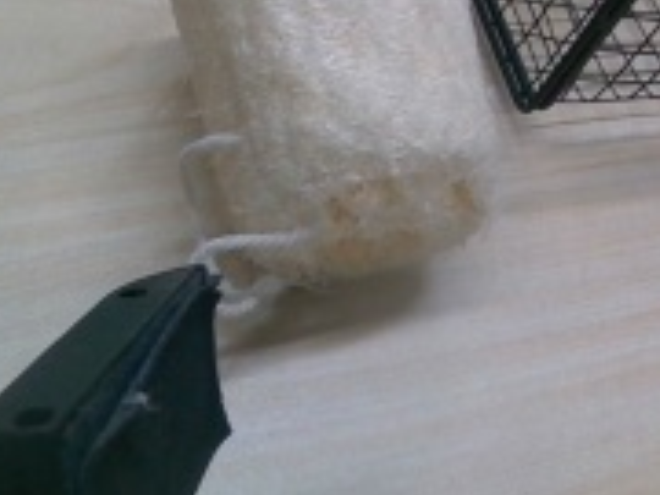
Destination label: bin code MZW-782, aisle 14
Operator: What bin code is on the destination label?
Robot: The bin code on the label is MZW-782.
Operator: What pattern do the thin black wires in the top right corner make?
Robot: The wires make a criss-cross mesh pattern.
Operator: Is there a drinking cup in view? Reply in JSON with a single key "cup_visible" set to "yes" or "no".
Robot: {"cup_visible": "no"}
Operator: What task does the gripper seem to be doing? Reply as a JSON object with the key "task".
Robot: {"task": "grasping or moving a loofah by its cord loop"}
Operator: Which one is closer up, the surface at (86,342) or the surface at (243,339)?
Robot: the surface at (86,342)
